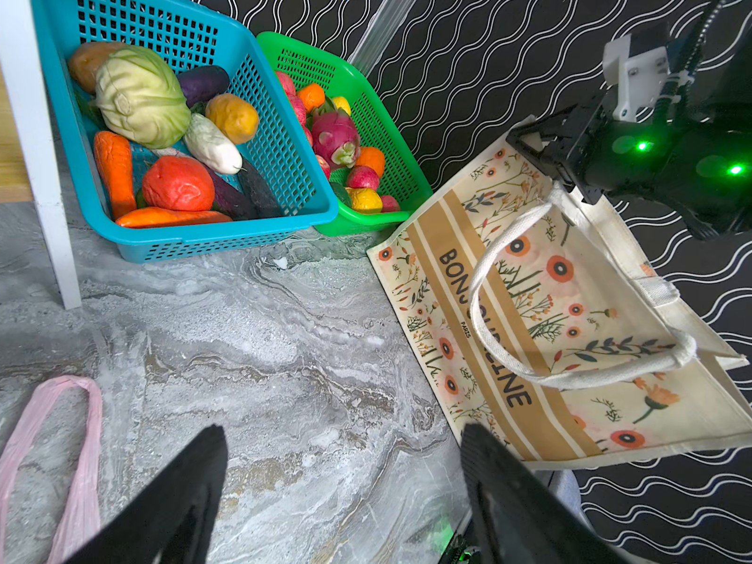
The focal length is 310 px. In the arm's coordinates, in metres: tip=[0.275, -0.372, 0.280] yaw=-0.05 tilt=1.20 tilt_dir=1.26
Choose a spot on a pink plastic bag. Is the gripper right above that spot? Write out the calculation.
Pink plastic bag: at (80, 523)
Where the gripper would land: (174, 501)
Offset right in the image: about -0.060 m
Offset up in the image: about -0.014 m
Image right, in the arm's axes = (cos(yaw), sin(yaw)) = (cos(-0.05), sin(-0.05)) = (0.999, -0.050)
Image up, in the arm's axes = (-sin(yaw), cos(yaw)) = (0.050, 0.999)
Move = offset right * image right + offset up * image up = -0.060 * (0.999, -0.050) + (-0.014) * (0.050, 0.999) = (-0.061, -0.011) m
Target = tip + move = (0.275, -0.372) + (-0.061, -0.011) = (0.214, -0.383) m
Length of the move = sqrt((-0.061)^2 + (-0.011)^2) = 0.062 m
Lined up (within 0.02 m)? 0.062 >= 0.02, so no
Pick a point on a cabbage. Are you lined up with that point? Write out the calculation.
Cabbage: at (139, 100)
Where the gripper would land: (174, 501)
Offset right in the image: about -0.145 m
Offset up in the image: about 0.312 m
Image right, in the arm's axes = (cos(yaw), sin(yaw)) = (cos(-0.05), sin(-0.05)) = (0.999, -0.050)
Image up, in the arm's axes = (-sin(yaw), cos(yaw)) = (0.050, 0.999)
Move = offset right * image right + offset up * image up = -0.145 * (0.999, -0.050) + 0.312 * (0.050, 0.999) = (-0.129, 0.319) m
Target = tip + move = (0.275, -0.372) + (-0.129, 0.319) = (0.146, -0.053) m
Length of the move = sqrt((-0.129)^2 + 0.319^2) = 0.344 m
Lined up (within 0.02 m)? 0.344 >= 0.02, so no
